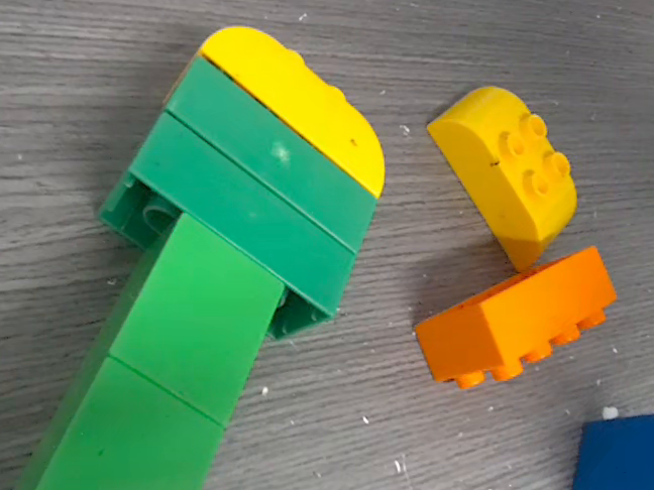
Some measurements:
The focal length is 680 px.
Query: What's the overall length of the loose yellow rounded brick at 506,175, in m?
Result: roughly 0.058 meters
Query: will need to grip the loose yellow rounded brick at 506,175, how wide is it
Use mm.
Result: roughly 35 millimeters
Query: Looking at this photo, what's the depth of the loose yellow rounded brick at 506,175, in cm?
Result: roughly 23.8 centimeters
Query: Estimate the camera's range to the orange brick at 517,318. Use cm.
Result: roughly 20.4 centimeters
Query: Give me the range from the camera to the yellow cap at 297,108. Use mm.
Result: roughly 184 millimeters
